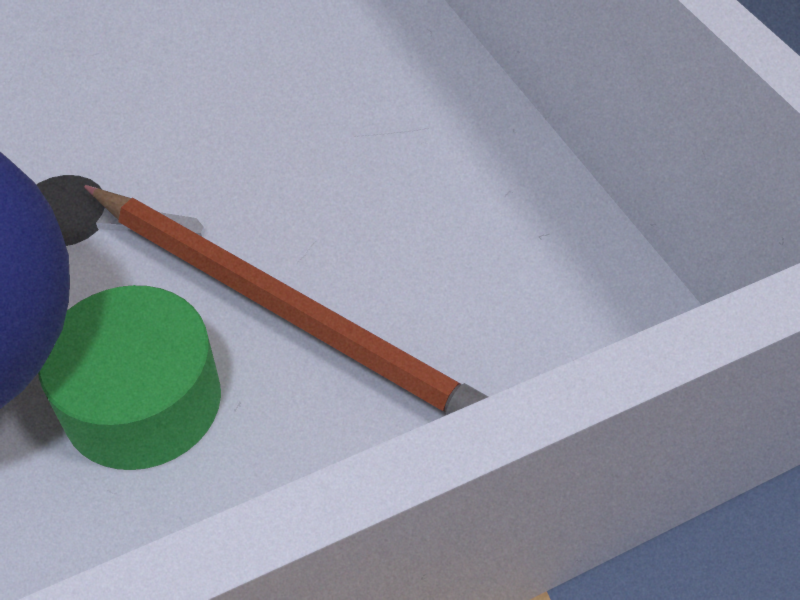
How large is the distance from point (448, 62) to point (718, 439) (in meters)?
0.173

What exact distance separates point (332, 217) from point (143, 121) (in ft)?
0.237

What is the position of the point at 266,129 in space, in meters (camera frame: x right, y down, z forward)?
(-0.041, -0.053, 0.308)

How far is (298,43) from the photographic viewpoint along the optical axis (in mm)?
333

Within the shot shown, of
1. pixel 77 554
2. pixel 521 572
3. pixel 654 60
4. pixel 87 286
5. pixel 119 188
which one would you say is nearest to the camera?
pixel 521 572

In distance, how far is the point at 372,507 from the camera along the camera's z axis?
154 millimetres

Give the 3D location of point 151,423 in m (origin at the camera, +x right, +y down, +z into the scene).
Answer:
(-0.056, 0.028, 0.223)

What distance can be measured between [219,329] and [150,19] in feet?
0.443

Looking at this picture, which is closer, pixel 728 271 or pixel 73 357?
pixel 73 357

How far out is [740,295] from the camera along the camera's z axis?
7.06 inches

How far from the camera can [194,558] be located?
14.9cm

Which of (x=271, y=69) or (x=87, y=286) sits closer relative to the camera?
(x=87, y=286)

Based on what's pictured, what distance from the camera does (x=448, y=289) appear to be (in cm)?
27.1

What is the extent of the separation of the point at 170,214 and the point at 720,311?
16.3 centimetres

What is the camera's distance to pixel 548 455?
164mm

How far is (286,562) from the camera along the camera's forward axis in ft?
0.487

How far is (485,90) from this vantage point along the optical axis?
1.048 ft
